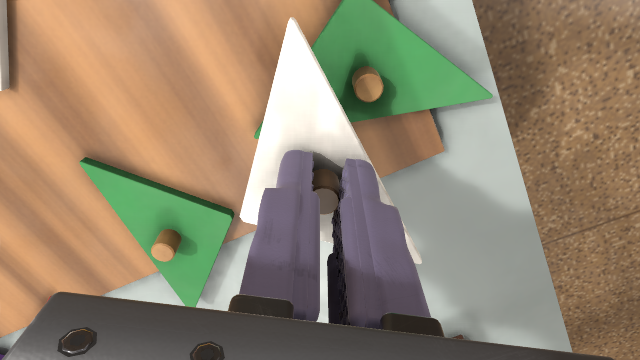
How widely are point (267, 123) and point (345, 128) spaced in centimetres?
2.8

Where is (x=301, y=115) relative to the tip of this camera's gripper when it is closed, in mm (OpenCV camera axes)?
(-8, -26, -10)

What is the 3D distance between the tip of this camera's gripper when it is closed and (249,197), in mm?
30

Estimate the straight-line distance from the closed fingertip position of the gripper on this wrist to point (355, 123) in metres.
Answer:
0.058

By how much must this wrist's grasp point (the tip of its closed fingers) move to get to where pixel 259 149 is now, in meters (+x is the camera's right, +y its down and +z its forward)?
(-0.024, -0.014, -0.004)

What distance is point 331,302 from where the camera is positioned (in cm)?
11.6

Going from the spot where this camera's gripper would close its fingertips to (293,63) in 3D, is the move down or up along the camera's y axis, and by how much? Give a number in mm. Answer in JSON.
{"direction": "up", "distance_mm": 41}

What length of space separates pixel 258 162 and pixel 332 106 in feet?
0.115

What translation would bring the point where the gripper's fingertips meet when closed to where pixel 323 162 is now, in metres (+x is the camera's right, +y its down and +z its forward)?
(0.000, -0.009, -0.001)

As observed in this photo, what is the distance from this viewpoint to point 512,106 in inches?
42.50

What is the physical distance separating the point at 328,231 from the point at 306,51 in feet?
0.240

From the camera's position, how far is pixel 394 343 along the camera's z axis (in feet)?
0.214

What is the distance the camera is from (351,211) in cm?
11.7

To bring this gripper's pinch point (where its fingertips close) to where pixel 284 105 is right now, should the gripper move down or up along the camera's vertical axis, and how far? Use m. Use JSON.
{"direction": "up", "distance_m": 0.029}

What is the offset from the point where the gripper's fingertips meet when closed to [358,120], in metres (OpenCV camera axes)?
(0.017, -0.031, 0.039)

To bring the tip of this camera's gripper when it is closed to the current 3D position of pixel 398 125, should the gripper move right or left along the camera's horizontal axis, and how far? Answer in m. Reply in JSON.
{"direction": "right", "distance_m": 0.038}

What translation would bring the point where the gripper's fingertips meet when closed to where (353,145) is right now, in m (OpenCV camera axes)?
(0.011, -0.015, -0.004)

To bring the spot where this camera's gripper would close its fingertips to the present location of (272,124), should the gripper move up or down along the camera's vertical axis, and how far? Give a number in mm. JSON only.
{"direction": "up", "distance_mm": 23}

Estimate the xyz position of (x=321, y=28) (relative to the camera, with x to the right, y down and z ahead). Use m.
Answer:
(0.001, -0.066, 0.178)

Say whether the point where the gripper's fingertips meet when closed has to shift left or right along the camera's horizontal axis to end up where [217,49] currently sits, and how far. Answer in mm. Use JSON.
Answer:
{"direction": "left", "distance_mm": 47}
